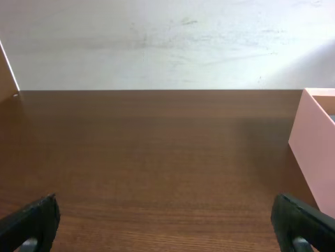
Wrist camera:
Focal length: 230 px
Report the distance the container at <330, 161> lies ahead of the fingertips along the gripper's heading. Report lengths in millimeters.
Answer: Approx. 149mm
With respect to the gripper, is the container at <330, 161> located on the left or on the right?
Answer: Right
